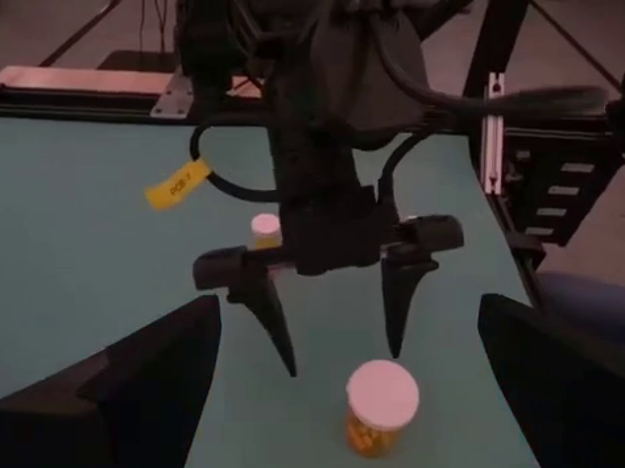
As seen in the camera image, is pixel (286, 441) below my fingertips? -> Yes.
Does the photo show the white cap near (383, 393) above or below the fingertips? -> The white cap near (383, 393) appears below the fingertips in the photo.
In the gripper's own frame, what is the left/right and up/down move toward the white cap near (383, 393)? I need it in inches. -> Right by 1 inch, down by 5 inches.
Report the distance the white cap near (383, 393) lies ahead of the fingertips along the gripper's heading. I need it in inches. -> 5 inches.
